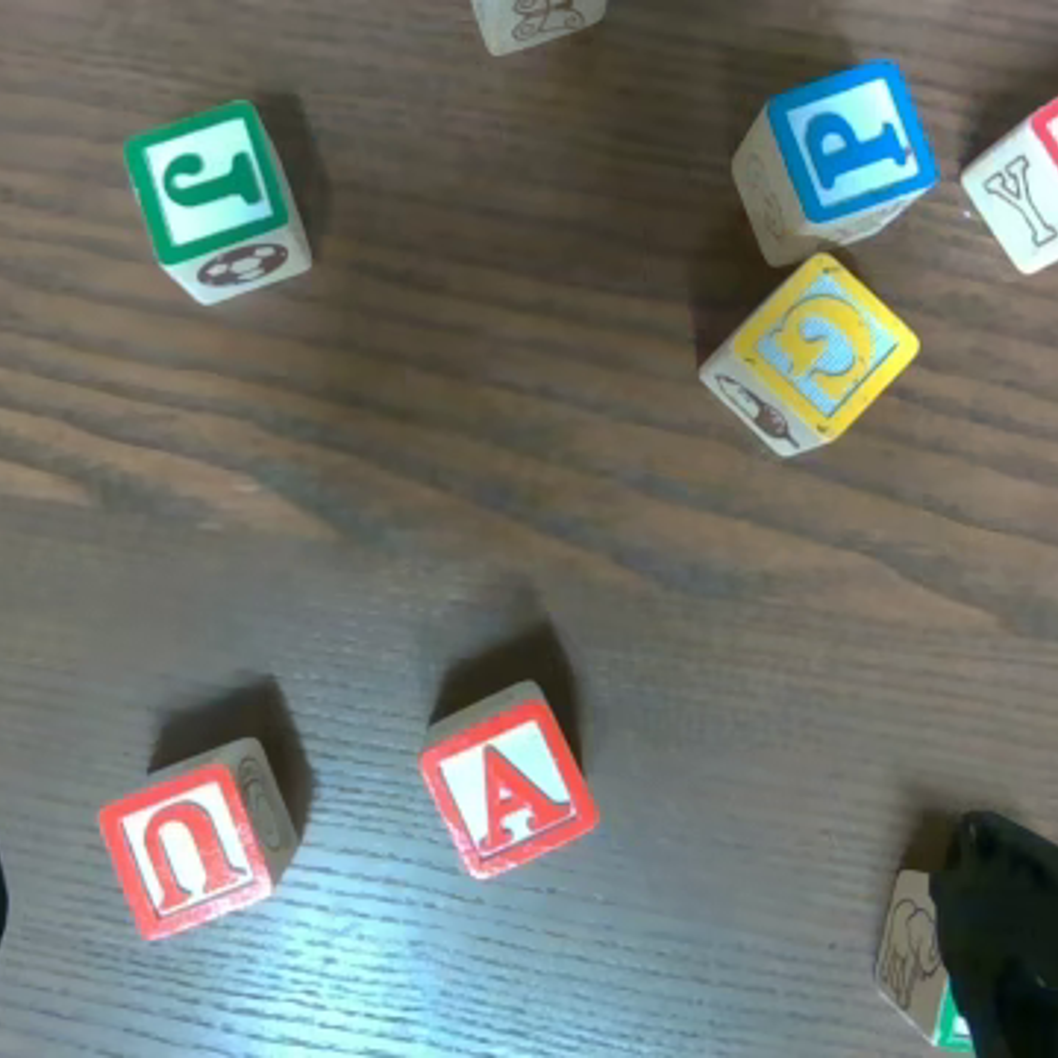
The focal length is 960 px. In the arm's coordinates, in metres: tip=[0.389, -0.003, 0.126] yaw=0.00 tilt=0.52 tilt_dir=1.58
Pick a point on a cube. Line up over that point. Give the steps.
Cube: at (512, 792)
Spot straight below the gripper: (453, 722)
Error right in the picture: about 0.013 m
Error up in the picture: about -0.014 m
Picture right, in the arm's axes = (cos(yaw), sin(yaw)) = (cos(0.00), sin(0.00)) = (1.000, 0.000)
Picture up, in the arm's axes = (-sin(yaw), cos(yaw)) = (0.000, 1.000)
Move = error right * picture right + error up * picture up = 0.013 * (1.000, 0.000) + (-0.014) * (0.000, 1.000) = (0.013, -0.014) m
Goal = tip + move = (0.389, -0.003) + (0.013, -0.014) = (0.402, -0.017) m
Length of the move = sqrt(0.013^2 + (-0.014)^2) = 0.019 m
Lined up before the move (within 0.02 m)? 0.019 < 0.02, so yes
